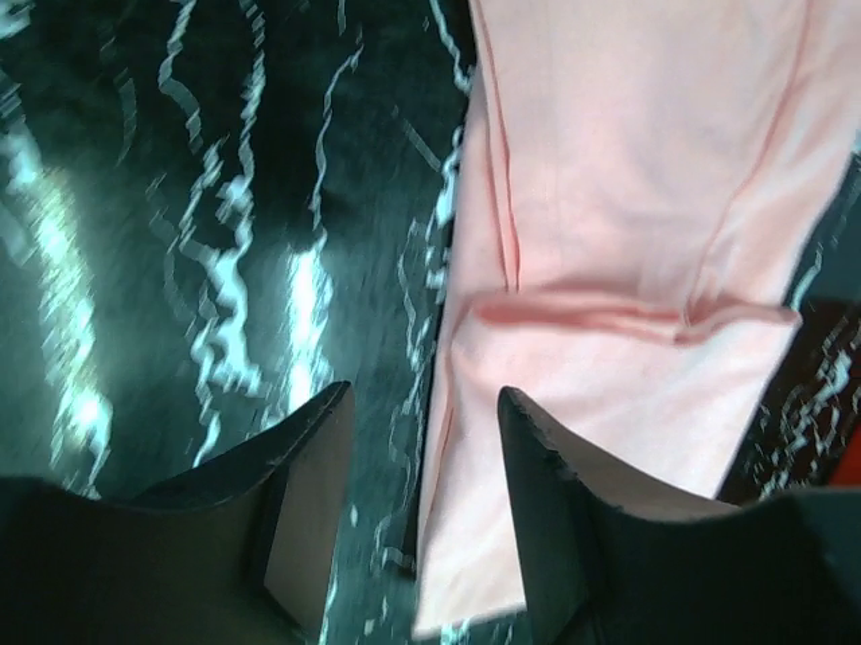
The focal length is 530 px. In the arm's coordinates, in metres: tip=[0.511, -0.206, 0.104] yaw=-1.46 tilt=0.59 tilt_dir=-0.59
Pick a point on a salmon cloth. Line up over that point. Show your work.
Salmon cloth: at (655, 147)
Spot straight below the gripper: (345, 291)
Error right in the image ≈ 0.146 m
Error up in the image ≈ 0.057 m
Image right, in the arm's axes = (cos(yaw), sin(yaw)) = (cos(-1.46), sin(-1.46)) = (0.111, -0.994)
Image up, in the arm's axes = (-sin(yaw), cos(yaw)) = (0.994, 0.111)
Move = error right × image right + error up × image up = 0.146 × (0.111, -0.994) + 0.057 × (0.994, 0.111) = (0.073, -0.139) m
Goal = tip + move = (0.511, -0.206) + (0.073, -0.139) = (0.584, -0.345) m
Length of the move = √(0.073² + (-0.139)²) = 0.157 m
Lined up before moving (within 0.02 m)? 0.157 ≥ 0.02, so no
